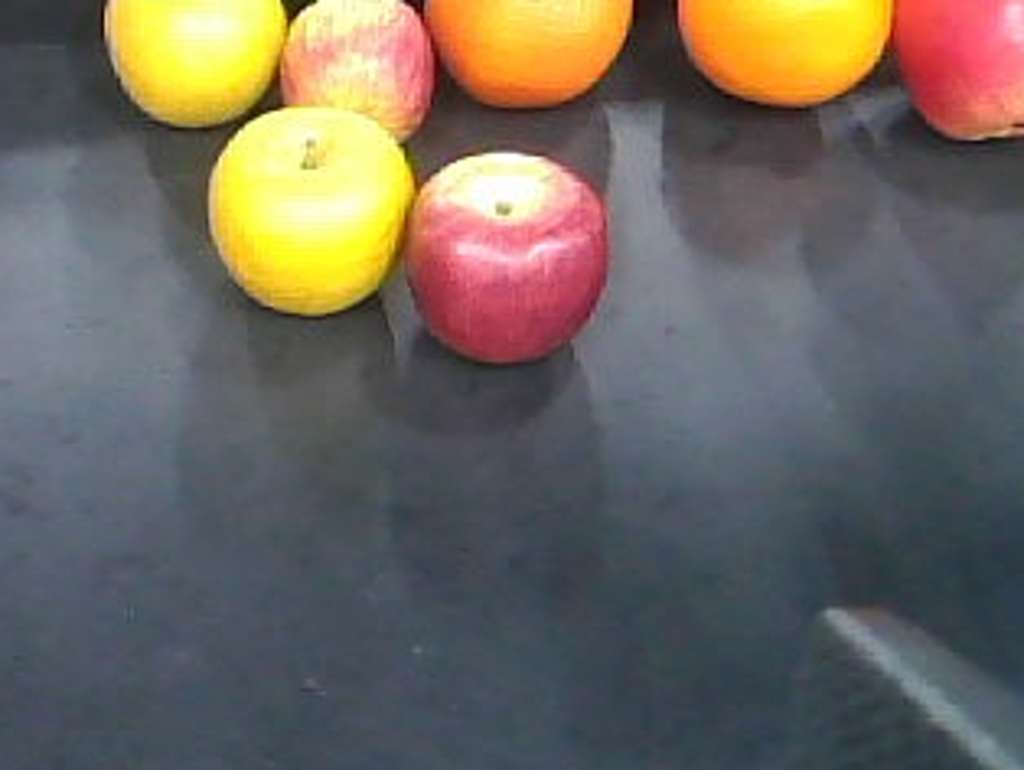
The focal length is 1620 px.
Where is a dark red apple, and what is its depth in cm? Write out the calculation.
Pixel: (503, 230)
Endpoints: (507, 151), (507, 363)
Apparent size = 363 − 151 = 212 px
Actual size ≈ 8.1 cm
Depth = focal length × actual size ÷ apparent size = 1620 × 8.1 ÷ 212 = 61.9 cm
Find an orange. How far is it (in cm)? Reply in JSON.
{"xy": [526, 8], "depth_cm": 69.7}
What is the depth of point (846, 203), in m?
0.70
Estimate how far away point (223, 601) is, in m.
0.55
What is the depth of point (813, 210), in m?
0.70
